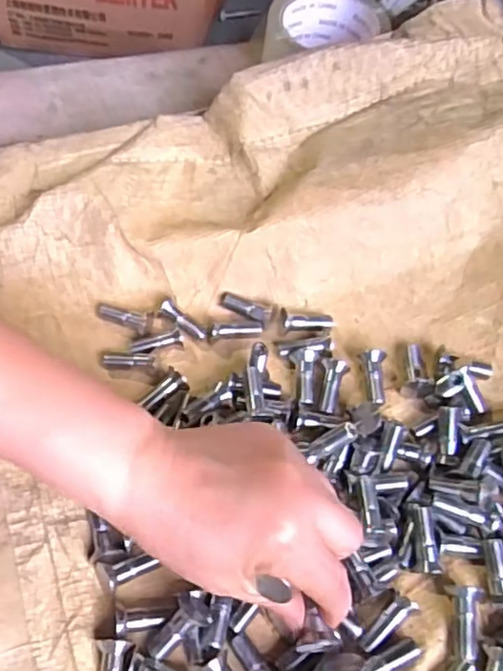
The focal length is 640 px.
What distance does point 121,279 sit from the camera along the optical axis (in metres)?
0.439

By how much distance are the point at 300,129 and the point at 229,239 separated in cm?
11.8

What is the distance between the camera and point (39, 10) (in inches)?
40.14

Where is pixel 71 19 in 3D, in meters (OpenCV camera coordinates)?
(-0.288, -0.497, 1.025)

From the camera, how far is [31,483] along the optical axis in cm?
34.4

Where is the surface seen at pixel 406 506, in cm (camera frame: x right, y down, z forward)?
(8.9, 9.9, 36.8)

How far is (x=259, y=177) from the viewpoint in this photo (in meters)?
0.470

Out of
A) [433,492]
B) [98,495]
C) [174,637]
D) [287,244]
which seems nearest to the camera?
[98,495]

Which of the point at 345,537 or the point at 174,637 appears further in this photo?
the point at 174,637

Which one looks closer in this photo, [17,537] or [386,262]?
[17,537]

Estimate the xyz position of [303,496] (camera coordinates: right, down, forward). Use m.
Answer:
(0.021, 0.066, 0.258)

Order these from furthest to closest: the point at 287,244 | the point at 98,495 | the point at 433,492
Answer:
1. the point at 287,244
2. the point at 433,492
3. the point at 98,495

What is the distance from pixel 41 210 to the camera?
0.430m

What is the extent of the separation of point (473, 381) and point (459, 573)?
121mm

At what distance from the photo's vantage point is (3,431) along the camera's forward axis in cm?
25.2

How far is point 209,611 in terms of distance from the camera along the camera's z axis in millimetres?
314

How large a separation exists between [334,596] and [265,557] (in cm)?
4.6

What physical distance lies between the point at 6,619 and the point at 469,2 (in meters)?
0.554

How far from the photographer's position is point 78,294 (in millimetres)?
429

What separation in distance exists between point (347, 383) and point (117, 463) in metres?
0.199

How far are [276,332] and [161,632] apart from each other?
207mm

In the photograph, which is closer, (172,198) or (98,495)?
(98,495)

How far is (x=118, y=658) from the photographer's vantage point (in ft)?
0.981
